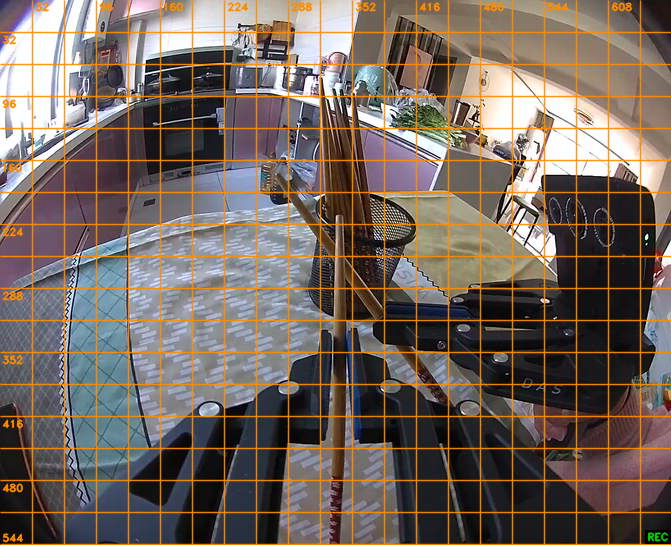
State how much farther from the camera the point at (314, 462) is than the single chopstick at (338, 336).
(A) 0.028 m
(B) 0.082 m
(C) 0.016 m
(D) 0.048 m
(A)
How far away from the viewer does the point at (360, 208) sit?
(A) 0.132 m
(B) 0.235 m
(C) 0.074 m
(B)
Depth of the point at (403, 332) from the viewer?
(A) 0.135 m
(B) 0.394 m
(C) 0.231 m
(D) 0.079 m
(A)
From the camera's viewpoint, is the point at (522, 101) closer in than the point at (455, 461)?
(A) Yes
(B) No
(B)
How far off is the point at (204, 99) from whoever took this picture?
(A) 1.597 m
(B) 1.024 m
(A)
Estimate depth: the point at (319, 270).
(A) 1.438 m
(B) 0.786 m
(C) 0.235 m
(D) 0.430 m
(C)
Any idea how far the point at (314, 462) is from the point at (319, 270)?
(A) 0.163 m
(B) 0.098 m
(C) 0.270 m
(A)
